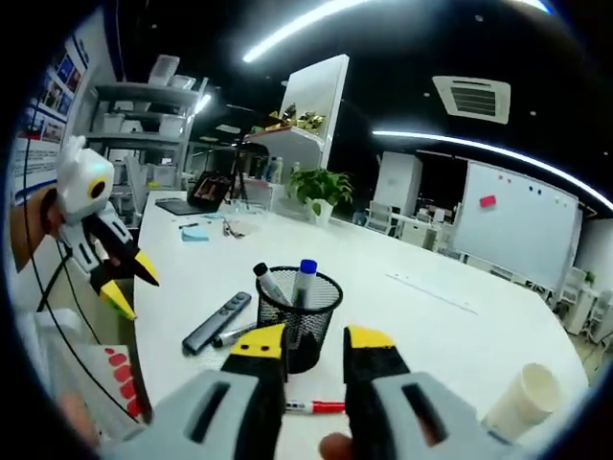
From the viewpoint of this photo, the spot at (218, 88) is 3.03 m away.
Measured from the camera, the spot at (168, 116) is 1.52 m away.
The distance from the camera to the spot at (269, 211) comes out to 1.19 m.
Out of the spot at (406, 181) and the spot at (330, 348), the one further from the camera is the spot at (406, 181).
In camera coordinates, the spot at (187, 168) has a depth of 5.80 m.
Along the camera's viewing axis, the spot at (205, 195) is 0.94 m out.
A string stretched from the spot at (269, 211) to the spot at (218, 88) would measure 3.75 m.
